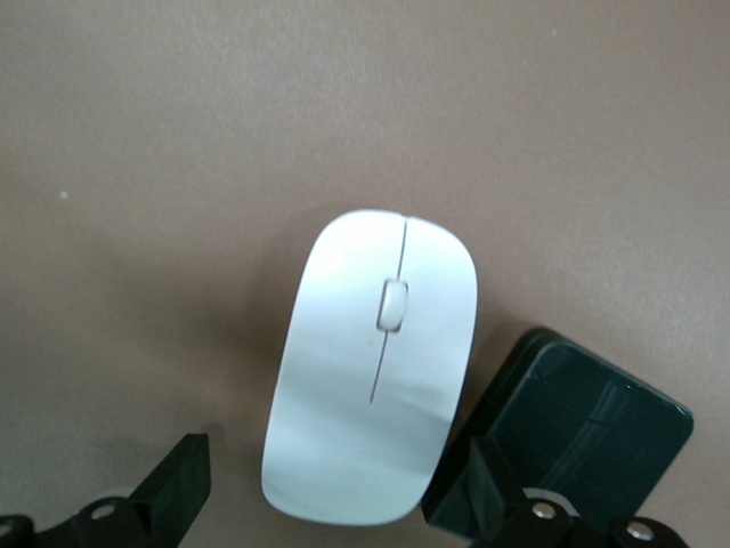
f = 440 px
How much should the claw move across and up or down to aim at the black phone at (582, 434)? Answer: right by 3.4 inches, up by 0.3 inches
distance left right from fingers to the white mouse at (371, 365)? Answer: right by 0.4 inches
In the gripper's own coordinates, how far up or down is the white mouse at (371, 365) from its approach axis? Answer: up by 1.5 inches
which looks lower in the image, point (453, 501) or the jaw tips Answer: point (453, 501)
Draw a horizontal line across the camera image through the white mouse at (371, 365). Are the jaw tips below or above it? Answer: below
